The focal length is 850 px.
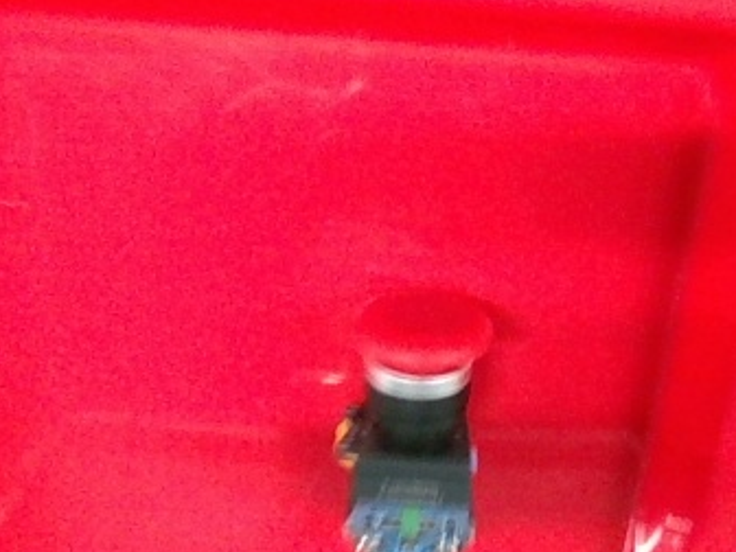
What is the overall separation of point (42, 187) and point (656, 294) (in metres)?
0.17

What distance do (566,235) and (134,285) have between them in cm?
12.3

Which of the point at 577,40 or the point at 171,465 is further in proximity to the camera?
the point at 171,465

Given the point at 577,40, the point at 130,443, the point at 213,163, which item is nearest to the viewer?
the point at 577,40

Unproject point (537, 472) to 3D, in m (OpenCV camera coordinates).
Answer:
(0.053, 0.061, 0.259)

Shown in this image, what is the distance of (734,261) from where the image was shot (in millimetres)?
217

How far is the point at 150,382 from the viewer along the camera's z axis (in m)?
0.26

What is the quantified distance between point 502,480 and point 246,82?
0.14m

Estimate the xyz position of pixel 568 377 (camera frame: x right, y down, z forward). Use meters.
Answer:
(0.059, 0.030, 0.247)

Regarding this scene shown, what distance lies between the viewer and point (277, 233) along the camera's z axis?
0.24 metres

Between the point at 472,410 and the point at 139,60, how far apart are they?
0.442 ft

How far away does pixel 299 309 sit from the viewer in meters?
0.25

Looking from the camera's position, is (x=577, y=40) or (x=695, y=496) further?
(x=695, y=496)

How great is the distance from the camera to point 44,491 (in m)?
0.27

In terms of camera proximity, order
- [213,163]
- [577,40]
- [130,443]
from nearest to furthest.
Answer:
[577,40] < [213,163] < [130,443]

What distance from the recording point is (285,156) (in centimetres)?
23.1

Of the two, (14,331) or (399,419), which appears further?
(14,331)

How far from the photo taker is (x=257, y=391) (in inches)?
10.05

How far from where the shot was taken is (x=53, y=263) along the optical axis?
0.24 meters

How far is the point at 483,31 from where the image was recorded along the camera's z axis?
0.690 ft

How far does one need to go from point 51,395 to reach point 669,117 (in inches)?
7.65

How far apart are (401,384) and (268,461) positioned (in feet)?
0.21

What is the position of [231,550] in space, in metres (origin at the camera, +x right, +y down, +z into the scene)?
(-0.045, 0.090, 0.275)
